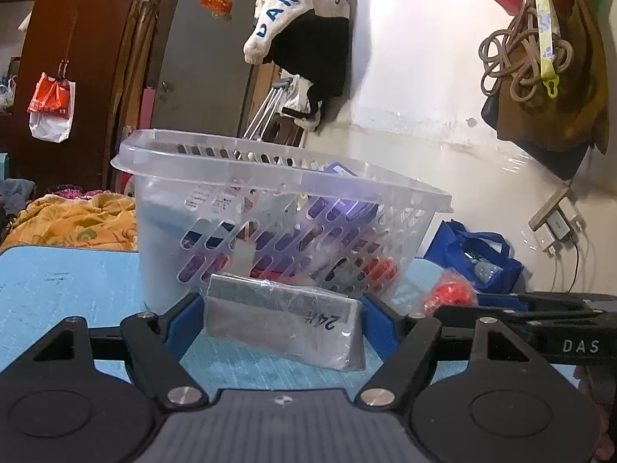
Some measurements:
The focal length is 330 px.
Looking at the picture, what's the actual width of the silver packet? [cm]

3.1 centimeters.

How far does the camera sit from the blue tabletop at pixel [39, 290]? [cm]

21.7 centimeters.

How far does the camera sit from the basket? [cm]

21.3 centimeters.

